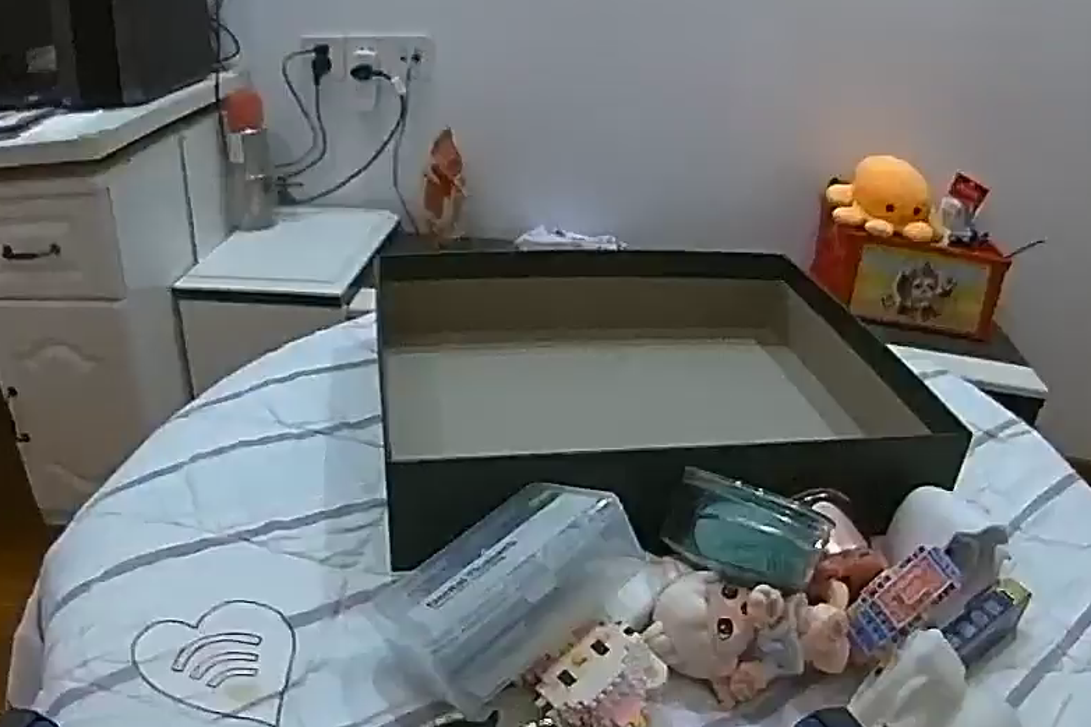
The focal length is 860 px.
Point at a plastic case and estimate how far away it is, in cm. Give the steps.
Position in the image: (544, 565)
Opposite edges: (411, 666), (621, 507)
Span in the image = √((621 − 411)² + (666 − 507)²) = 263 px
Physical span ≈ 9.0 cm
Depth = focal length × physical span ÷ span in the image = 860 × 9.0 ÷ 263 = 29.4 cm
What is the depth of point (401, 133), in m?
1.492
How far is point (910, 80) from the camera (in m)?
1.229
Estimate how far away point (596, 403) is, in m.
0.465
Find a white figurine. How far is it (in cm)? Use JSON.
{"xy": [939, 723], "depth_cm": 23.6}
